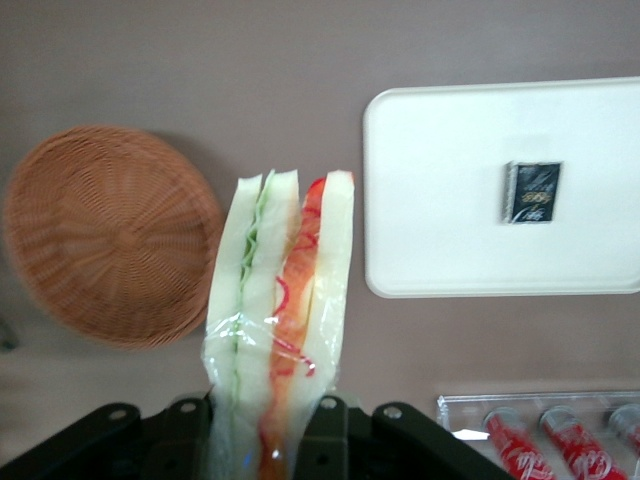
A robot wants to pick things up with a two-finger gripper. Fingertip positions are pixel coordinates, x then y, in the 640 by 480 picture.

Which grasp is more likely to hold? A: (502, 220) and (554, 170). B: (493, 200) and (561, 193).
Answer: B

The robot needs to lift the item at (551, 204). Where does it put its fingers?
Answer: [[521, 226], [532, 155]]

